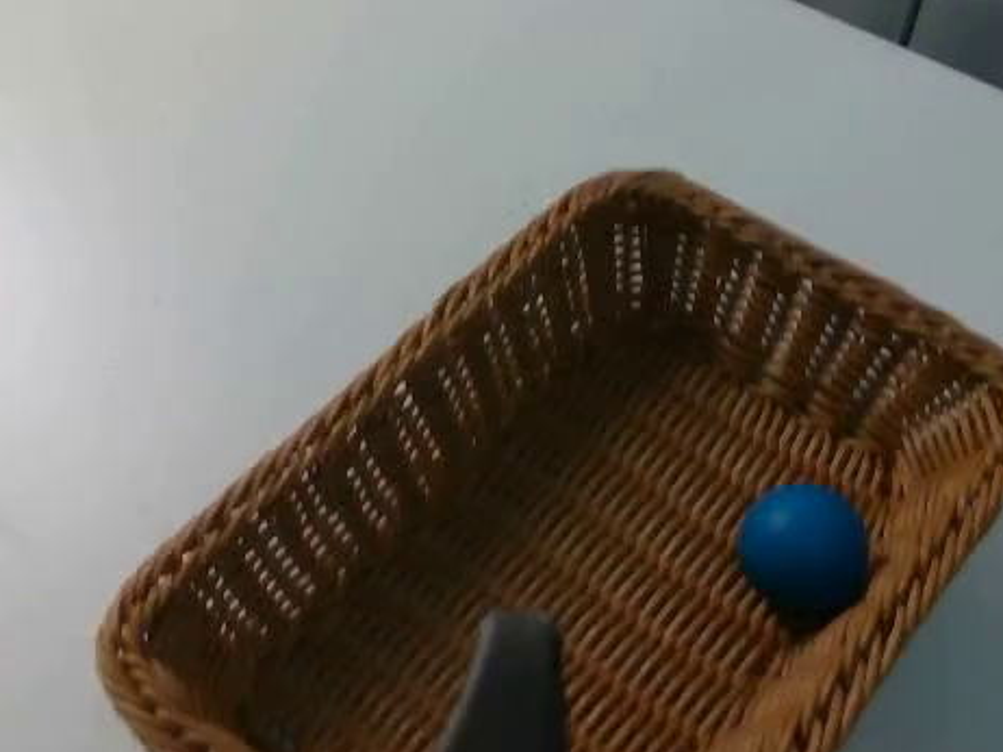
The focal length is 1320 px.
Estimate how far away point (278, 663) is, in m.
0.457
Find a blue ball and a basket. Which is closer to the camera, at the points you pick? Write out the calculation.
Blue ball: pixel (802, 544), depth ~ 44.7 cm
Basket: pixel (556, 450), depth ~ 51.5 cm
Depths: 44.7 < 51.5
Closer: blue ball
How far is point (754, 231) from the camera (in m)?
0.515
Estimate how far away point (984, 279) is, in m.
0.585
